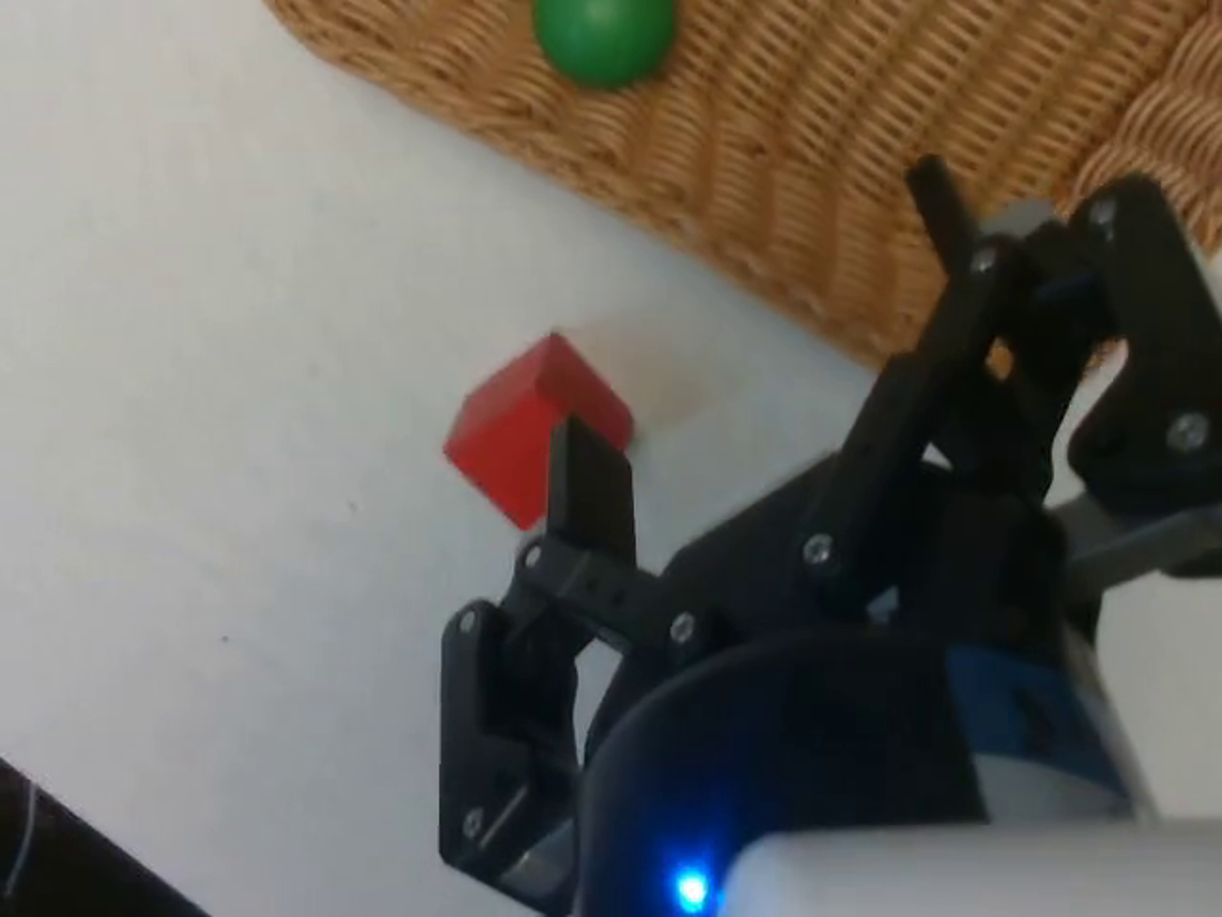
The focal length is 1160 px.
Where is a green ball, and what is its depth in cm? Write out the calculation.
Pixel: (604, 42)
Edge pixels: (541, 44), (671, 44)
Apparent size = 671 − 541 = 130 px
Actual size ≈ 4.0 cm
Distance = focal length × actual size ÷ apparent size = 1160 × 4.0 ÷ 130 = 35.7 cm
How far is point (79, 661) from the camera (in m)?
0.593
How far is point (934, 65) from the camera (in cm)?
37.4
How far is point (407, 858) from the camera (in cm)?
64.6
